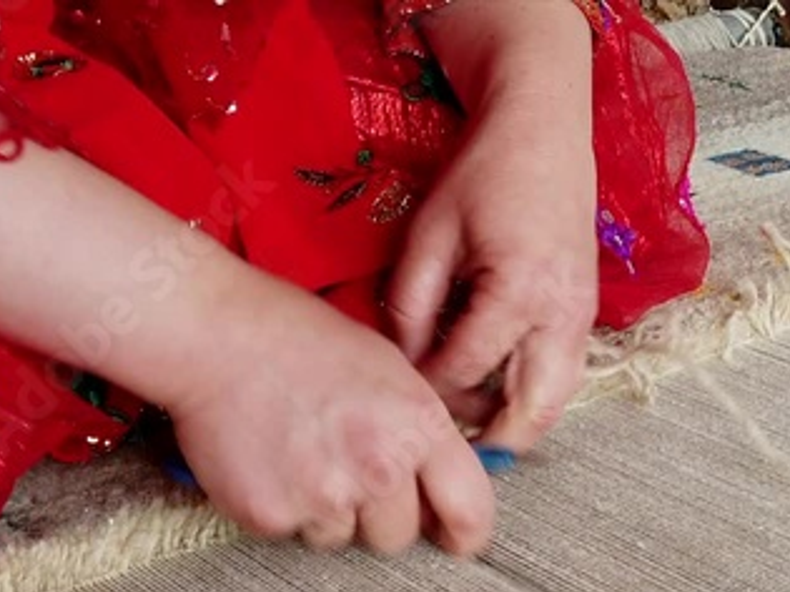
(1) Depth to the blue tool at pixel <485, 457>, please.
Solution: It's about 89.5 cm away.
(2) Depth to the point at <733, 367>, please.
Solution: It's about 100.5 cm away.
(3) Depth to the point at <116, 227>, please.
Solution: It's about 77.8 cm away.
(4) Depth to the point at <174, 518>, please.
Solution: It's about 85.5 cm away.
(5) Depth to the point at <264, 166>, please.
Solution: It's about 90.9 cm away.
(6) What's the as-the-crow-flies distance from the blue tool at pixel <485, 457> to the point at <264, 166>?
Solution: The distance is about 14.2 cm.
